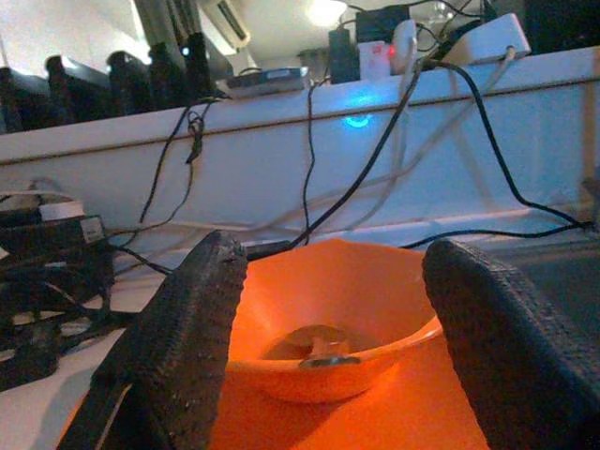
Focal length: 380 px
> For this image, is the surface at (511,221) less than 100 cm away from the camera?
Yes.
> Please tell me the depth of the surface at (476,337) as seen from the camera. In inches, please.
Somewhere near 3.0 in.
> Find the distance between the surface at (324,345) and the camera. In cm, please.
About 28.0 cm.
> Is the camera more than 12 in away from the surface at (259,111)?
Yes.
